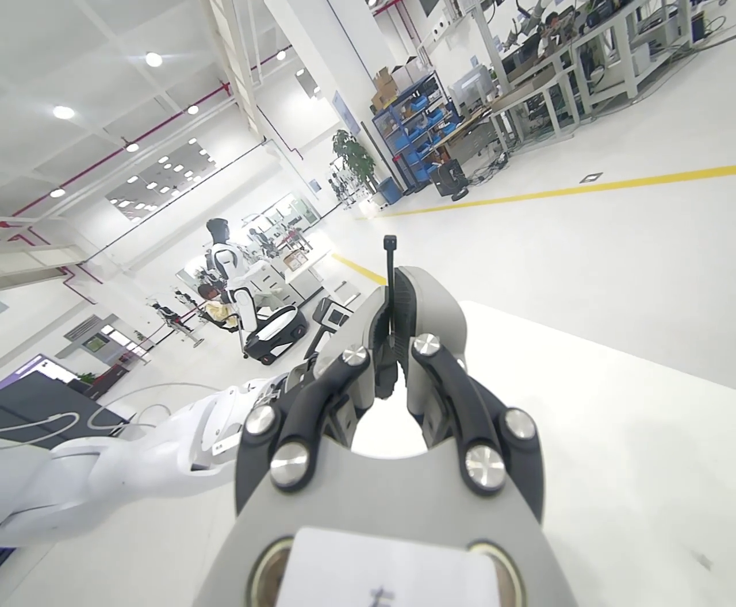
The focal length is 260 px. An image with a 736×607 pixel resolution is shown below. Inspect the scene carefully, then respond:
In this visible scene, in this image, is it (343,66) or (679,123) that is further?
(343,66)

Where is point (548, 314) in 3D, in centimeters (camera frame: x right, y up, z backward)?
(82.9, -15.9, -133.9)

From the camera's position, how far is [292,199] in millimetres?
7149

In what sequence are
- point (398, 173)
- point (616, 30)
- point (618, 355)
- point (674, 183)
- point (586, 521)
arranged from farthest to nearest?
1. point (398, 173)
2. point (616, 30)
3. point (674, 183)
4. point (618, 355)
5. point (586, 521)

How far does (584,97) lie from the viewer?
9.566 feet

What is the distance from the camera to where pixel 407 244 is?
10.891ft

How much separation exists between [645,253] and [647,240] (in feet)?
0.35

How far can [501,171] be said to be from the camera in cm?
336.4

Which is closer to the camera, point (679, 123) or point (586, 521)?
point (586, 521)

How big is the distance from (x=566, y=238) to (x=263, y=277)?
9.621ft

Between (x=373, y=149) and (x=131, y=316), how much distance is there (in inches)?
290.26

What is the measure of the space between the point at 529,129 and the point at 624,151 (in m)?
2.02

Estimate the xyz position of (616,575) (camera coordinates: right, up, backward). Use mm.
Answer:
(218, -281, -244)

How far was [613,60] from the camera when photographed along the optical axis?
2.77 metres

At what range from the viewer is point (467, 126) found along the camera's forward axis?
3650 millimetres

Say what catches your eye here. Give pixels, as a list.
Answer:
- black zip tie (390, 256)

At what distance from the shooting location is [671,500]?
0.26 meters

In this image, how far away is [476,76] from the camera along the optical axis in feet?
11.51
